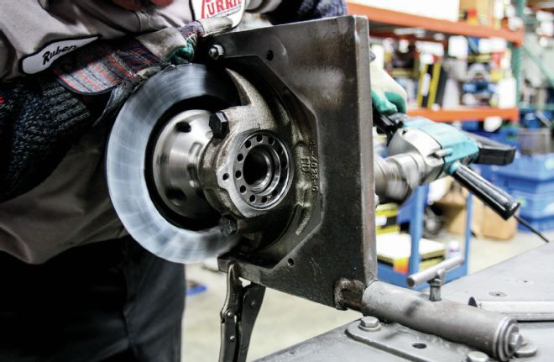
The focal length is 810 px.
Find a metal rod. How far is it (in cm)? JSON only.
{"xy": [434, 271], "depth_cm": 106.2}
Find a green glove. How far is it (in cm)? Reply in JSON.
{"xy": [386, 91], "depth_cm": 151.0}
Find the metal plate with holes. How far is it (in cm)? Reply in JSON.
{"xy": [327, 158], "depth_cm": 110.5}
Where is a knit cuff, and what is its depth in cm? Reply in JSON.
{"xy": [65, 106], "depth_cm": 110.6}
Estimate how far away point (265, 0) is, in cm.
156.4
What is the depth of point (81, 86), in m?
1.113
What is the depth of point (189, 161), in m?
1.139
